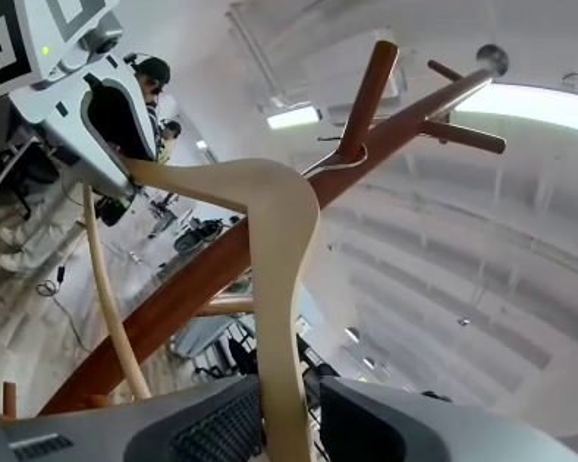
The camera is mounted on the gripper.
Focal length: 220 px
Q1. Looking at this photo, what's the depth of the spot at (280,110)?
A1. 2.63 meters.

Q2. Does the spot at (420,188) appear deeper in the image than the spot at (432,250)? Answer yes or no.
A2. No.

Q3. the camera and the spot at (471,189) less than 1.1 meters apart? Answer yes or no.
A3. No.

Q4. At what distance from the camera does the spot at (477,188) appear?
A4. 1.86 meters.

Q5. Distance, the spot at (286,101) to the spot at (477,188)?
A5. 2.24 meters.

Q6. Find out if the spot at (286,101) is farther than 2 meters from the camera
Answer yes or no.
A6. Yes.

